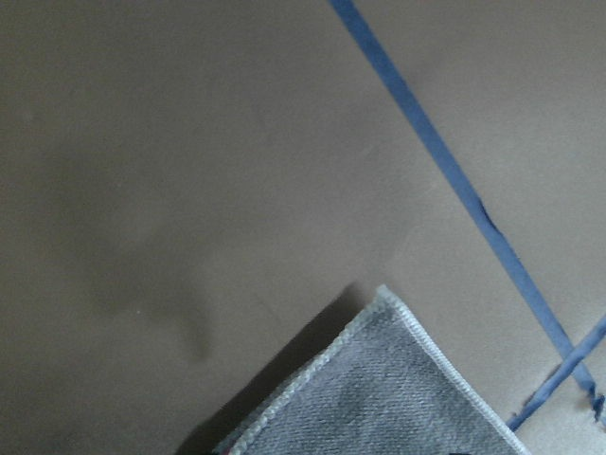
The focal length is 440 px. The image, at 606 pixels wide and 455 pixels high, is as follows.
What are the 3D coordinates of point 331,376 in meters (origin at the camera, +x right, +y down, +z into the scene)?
(0.013, 0.069, 0.207)

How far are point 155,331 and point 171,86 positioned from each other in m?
0.102

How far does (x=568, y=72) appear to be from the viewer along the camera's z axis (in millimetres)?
243

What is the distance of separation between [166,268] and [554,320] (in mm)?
213

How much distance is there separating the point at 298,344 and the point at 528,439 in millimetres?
152

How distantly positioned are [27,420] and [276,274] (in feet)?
0.375

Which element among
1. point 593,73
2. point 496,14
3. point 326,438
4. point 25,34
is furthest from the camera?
point 593,73

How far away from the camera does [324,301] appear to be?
0.679 feet

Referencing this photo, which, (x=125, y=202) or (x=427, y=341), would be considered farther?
(x=427, y=341)

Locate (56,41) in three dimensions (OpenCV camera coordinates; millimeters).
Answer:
(-95, -73, 169)

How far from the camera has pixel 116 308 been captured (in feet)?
0.592

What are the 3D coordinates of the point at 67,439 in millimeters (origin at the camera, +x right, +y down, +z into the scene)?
(-95, 85, 177)

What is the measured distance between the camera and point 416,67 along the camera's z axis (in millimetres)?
215

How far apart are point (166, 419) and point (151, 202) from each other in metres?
0.093

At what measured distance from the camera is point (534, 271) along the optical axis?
0.244m

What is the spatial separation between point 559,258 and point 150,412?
227 mm

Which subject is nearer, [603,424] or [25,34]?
[25,34]

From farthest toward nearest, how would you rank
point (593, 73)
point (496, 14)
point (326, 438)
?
point (593, 73), point (496, 14), point (326, 438)

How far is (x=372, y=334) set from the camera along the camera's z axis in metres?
0.210

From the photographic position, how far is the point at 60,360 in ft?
0.574

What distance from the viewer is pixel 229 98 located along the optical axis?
0.621ft

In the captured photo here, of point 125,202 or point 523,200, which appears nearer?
point 125,202

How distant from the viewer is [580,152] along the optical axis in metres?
0.249
